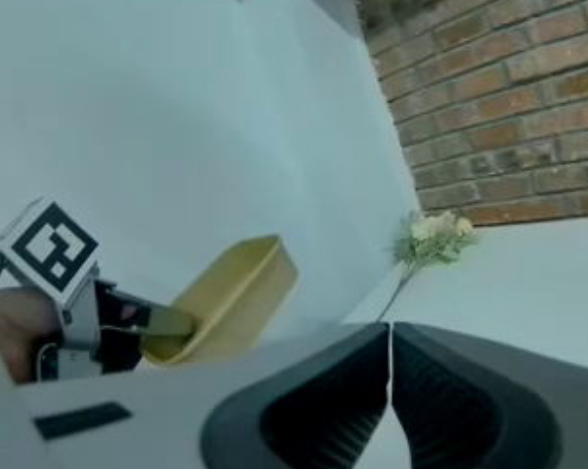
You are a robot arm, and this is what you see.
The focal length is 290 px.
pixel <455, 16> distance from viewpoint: 42.6 cm
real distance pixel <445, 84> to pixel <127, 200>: 66.0 cm
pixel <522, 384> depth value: 5.6 cm
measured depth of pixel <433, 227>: 55.4 cm
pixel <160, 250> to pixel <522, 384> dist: 57.9 cm
